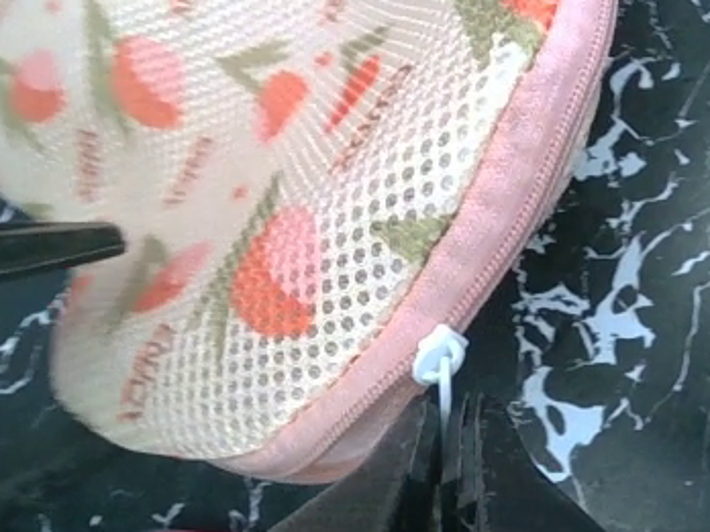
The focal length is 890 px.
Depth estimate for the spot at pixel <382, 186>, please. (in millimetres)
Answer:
~145mm
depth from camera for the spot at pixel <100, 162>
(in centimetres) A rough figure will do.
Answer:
~25cm
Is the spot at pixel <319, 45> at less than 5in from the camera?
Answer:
nope
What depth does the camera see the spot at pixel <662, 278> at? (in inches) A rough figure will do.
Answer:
~10in
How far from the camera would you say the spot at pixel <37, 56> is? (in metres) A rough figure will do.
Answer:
~0.26m
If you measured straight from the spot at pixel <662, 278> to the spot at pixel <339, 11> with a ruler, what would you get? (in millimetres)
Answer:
~123mm
